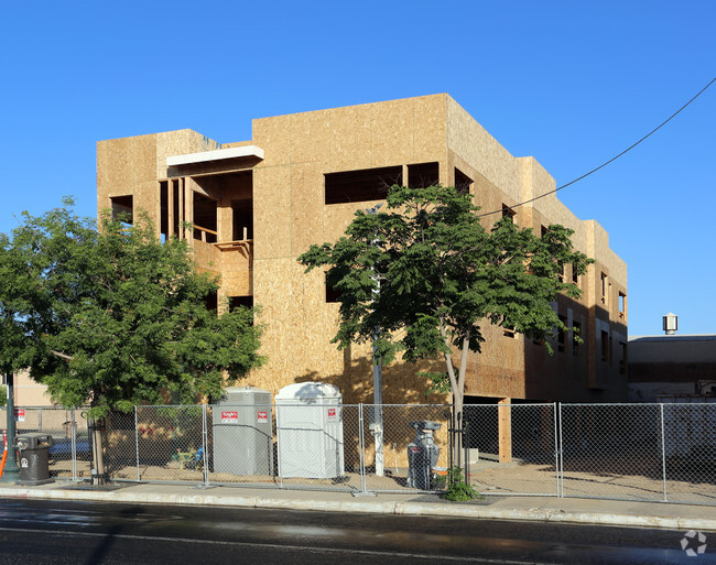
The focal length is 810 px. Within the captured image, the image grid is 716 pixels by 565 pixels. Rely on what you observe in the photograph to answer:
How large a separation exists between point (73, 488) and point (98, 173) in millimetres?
13185

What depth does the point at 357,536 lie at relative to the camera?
12.7 m

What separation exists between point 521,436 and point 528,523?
87.1ft

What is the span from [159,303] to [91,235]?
2.60 m

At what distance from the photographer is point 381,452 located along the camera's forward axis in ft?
71.1

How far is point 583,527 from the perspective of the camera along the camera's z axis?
13.7m

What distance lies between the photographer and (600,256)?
150ft

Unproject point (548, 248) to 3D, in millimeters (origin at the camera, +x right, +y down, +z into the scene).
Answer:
(4185, -752, 17922)

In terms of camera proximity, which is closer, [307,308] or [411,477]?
[411,477]

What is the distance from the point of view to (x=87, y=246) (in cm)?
1966

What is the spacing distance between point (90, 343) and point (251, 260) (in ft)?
32.9

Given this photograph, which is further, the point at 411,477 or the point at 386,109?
the point at 386,109

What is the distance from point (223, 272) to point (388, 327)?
11.2 meters

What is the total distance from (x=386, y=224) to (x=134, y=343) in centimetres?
623

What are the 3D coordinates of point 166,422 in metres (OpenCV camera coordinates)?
(-6.23, 4.56, 26.53)

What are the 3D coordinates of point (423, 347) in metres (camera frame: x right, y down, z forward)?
(1.36, 1.35, 16.88)

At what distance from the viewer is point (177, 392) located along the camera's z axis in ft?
75.9

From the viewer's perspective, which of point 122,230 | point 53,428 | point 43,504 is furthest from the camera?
point 53,428

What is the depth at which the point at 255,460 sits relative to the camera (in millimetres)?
21688

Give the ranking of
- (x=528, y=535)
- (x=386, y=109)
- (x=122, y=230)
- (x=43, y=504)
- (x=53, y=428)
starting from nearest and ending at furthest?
(x=528, y=535) → (x=43, y=504) → (x=122, y=230) → (x=386, y=109) → (x=53, y=428)

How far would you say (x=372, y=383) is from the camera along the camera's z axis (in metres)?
24.5

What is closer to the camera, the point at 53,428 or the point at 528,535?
the point at 528,535

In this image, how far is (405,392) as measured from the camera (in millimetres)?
23641
